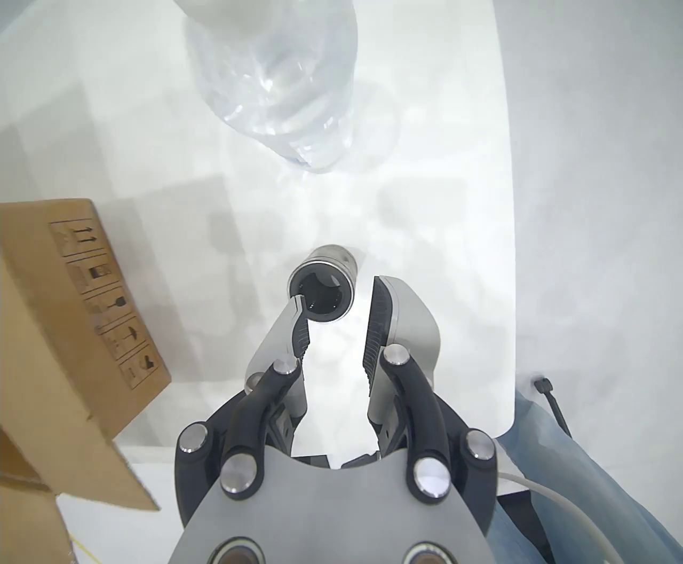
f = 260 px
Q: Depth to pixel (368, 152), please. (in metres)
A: 0.231 metres
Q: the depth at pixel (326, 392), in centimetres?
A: 31.9 centimetres
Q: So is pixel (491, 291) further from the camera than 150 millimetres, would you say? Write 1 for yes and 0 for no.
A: 1
